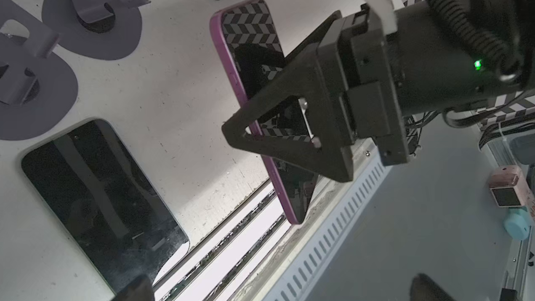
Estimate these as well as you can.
What is the current distance between the fingertips and the grey round-based stand at (112, 45) in m? Return JSON. -> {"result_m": 0.284}
How far forward until the jaws are level with the purple-edged phone in m? Return JSON. -> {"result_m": 0.120}
How much left-right adjustment before the fingers are lined up with the purple-edged phone in m? Return JSON. Positive means left. -> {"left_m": 0.017}
Up or down in my own frame, to aim at the purple-edged phone? Return JSON. -> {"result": "up"}
